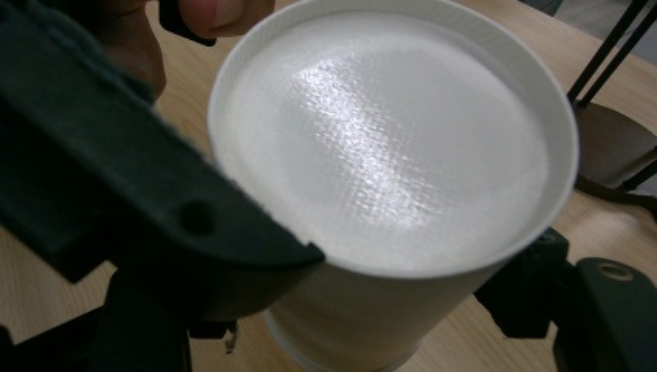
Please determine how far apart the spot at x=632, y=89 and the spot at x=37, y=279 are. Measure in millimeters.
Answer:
I'd say 509 mm.
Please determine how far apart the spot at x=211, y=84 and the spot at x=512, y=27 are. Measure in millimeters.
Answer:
I'd say 361 mm.
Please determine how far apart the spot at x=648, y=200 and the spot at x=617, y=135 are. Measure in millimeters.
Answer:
I'd say 63 mm.
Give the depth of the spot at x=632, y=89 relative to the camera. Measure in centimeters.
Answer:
Approximately 34.1 cm.
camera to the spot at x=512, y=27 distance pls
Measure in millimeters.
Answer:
Somewhere near 405 mm.
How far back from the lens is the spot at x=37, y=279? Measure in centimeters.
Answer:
I'd estimate 16.7 cm.
